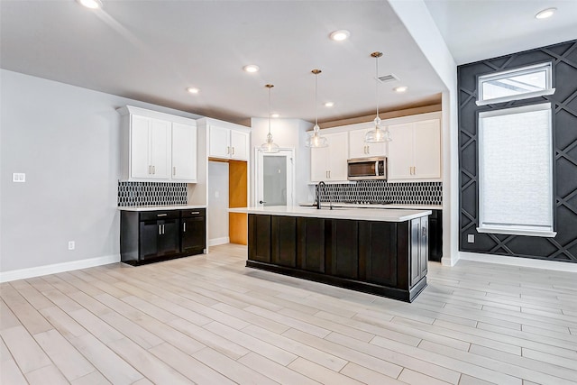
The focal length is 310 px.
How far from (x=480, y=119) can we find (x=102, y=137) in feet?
20.2

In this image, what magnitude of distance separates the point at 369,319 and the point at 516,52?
472 cm

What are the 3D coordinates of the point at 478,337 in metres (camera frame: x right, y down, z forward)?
(1.48, 1.13, 2.41)

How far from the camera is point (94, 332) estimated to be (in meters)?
2.51

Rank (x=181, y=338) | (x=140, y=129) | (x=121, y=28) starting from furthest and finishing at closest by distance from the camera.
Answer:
(x=140, y=129), (x=121, y=28), (x=181, y=338)

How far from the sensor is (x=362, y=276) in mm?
3484

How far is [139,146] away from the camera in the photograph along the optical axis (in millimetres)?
5090

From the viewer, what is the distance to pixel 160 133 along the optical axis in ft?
17.6

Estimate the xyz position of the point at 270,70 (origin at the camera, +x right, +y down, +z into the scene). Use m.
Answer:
(-0.23, -1.61, 4.10)

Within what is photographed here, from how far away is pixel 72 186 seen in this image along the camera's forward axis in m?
4.64

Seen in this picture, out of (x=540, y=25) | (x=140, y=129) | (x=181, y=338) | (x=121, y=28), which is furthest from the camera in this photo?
(x=140, y=129)

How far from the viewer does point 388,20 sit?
285 cm

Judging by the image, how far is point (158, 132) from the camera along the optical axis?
5348mm

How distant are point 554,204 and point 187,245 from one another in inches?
228

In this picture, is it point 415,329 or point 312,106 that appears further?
point 312,106

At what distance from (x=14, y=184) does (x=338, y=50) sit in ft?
14.8

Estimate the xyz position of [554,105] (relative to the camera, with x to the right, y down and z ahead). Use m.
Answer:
(3.86, -1.27, 4.50)

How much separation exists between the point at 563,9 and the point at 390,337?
4.25 metres

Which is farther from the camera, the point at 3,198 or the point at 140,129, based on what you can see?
the point at 140,129

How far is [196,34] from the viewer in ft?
10.3

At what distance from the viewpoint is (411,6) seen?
10.2 feet

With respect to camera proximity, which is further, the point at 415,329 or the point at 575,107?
the point at 575,107

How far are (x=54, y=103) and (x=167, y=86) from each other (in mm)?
1590
